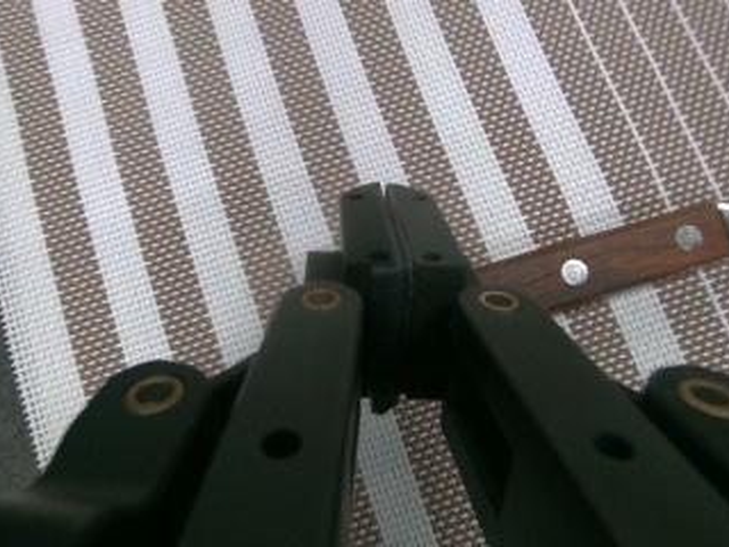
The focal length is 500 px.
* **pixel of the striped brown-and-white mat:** (149,149)
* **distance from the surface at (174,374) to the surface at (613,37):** 130 millimeters
